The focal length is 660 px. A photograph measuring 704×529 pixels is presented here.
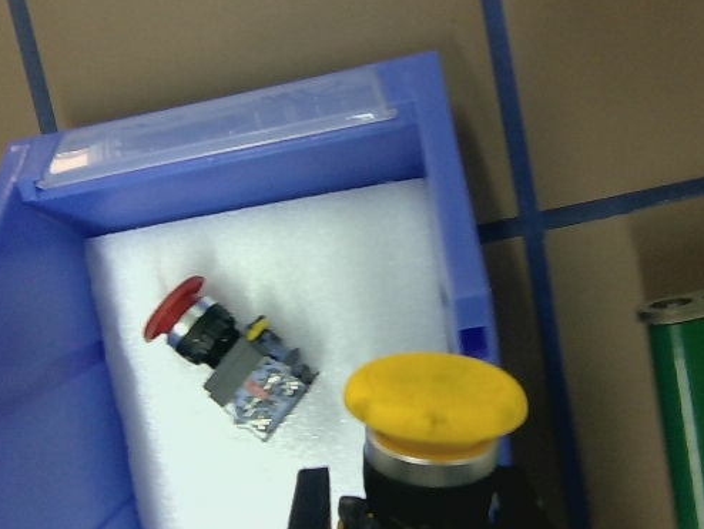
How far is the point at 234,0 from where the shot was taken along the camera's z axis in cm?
33.8

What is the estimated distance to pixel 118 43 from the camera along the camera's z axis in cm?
34.6

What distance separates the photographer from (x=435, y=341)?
0.315 metres

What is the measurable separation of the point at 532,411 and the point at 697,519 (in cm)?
9.3

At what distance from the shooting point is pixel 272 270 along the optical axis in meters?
0.320

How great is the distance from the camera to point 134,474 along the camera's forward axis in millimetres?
339

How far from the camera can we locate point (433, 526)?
0.447 ft

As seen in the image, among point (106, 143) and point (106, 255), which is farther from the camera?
point (106, 255)

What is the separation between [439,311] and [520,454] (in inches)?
3.91

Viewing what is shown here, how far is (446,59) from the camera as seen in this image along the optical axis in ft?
1.085

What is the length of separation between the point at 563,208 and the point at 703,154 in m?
0.072

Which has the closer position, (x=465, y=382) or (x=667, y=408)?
(x=465, y=382)

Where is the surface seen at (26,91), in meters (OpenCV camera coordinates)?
(-0.173, -0.092, 0.354)

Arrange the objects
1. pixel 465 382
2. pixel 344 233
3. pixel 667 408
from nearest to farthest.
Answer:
pixel 465 382 → pixel 667 408 → pixel 344 233

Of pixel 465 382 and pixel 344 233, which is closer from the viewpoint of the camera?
pixel 465 382

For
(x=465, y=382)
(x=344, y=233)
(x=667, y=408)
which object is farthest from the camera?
(x=344, y=233)

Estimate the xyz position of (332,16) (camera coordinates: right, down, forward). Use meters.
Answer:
(-0.010, -0.125, 0.334)

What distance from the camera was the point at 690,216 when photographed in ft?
1.075

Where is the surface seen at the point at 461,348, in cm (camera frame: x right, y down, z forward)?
(3.5, 2.7, 20.9)

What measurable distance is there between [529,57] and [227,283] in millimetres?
185

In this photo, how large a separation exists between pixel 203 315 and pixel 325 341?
6.1 centimetres

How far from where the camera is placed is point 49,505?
10.94 inches

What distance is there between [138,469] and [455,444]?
253 millimetres
